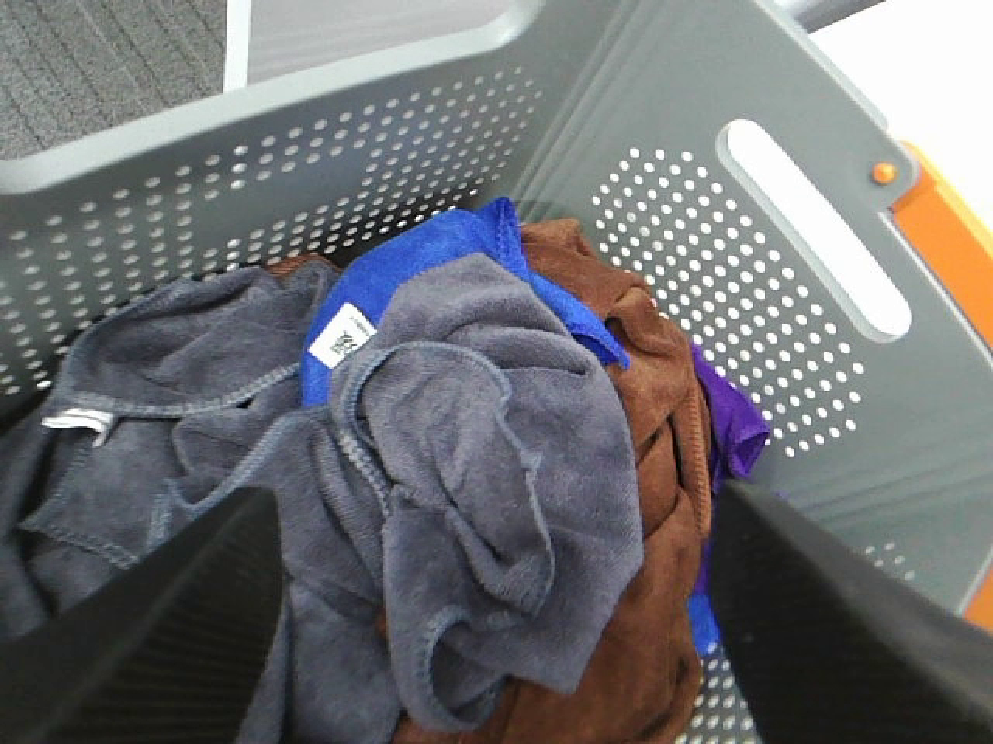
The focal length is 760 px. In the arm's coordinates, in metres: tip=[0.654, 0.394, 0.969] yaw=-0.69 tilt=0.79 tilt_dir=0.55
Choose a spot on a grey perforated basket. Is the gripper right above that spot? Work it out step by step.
Grey perforated basket: at (591, 109)
Where the gripper would land: (332, 592)
Error right in the image ≈ 0.105 m
Error up in the image ≈ 0.224 m
Image right, in the arm's axes = (cos(yaw), sin(yaw)) = (cos(-0.69), sin(-0.69)) = (0.771, -0.637)
Image up, in the arm's axes = (-sin(yaw), cos(yaw)) = (0.637, 0.771)
Move = error right × image right + error up × image up = 0.105 × (0.771, -0.637) + 0.224 × (0.637, 0.771) = (0.224, 0.106) m
Target = tip + move = (0.654, 0.394) + (0.224, 0.106) = (0.878, 0.500) m
Distance to move = √(0.224² + 0.106²) = 0.248 m
Lined up (within 0.02 m)? 0.248 ≥ 0.02, so no
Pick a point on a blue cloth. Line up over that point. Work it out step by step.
Blue cloth: at (487, 231)
Where the gripper would land: (332, 592)
Error right in the image ≈ 0.059 m
Error up in the image ≈ 0.161 m
Image right, in the arm's axes = (cos(yaw), sin(yaw)) = (cos(-0.69), sin(-0.69)) = (0.771, -0.637)
Image up, in the arm's axes = (-sin(yaw), cos(yaw)) = (0.637, 0.771)
Move = error right × image right + error up × image up = 0.059 × (0.771, -0.637) + 0.161 × (0.637, 0.771) = (0.148, 0.087) m
Target = tip + move = (0.654, 0.394) + (0.148, 0.087) = (0.802, 0.481) m
Distance to move = √(0.148² + 0.087²) = 0.172 m
Lined up already (within 0.02 m)? 0.172 ≥ 0.02, so no
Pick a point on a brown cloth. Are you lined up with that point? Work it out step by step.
Brown cloth: at (640, 685)
Where the gripper would land: (332, 592)
Error right in the image ≈ 0.112 m
Error up in the image ≈ -0.030 m
Image right, in the arm's axes = (cos(yaw), sin(yaw)) = (cos(-0.69), sin(-0.69)) = (0.771, -0.637)
Image up, in the arm's axes = (-sin(yaw), cos(yaw)) = (0.637, 0.771)
Move = error right × image right + error up × image up = 0.112 × (0.771, -0.637) + (-0.030) × (0.637, 0.771) = (0.067, -0.094) m
Target = tip + move = (0.654, 0.394) + (0.067, -0.094) = (0.721, 0.300) m
Distance to move = √(0.067² + (-0.094)²) = 0.115 m
Lined up (within 0.02 m)? 0.115 ≥ 0.02, so no
